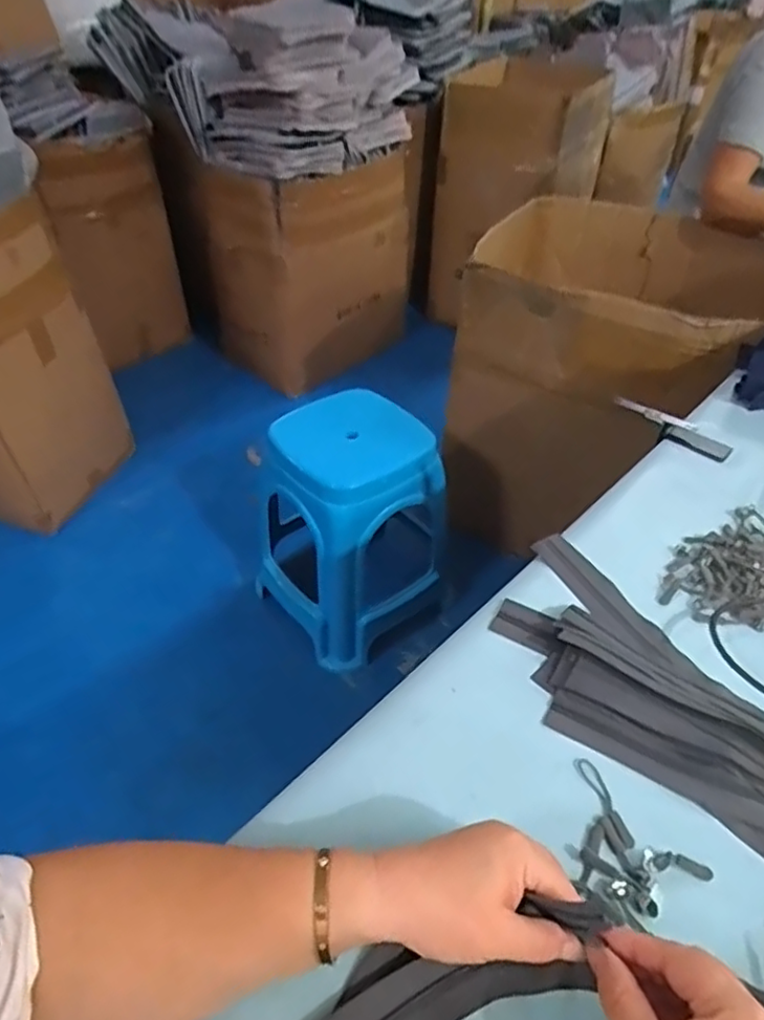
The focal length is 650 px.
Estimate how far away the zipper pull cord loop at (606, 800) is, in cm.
45.6
